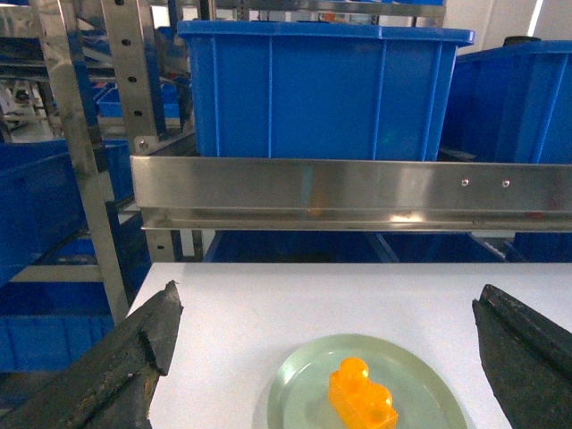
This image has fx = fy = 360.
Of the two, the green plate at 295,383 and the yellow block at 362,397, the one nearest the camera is the yellow block.
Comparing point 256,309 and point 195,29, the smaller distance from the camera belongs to point 195,29.
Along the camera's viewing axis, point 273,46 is 412 mm out.
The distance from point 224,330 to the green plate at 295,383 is 114 mm.
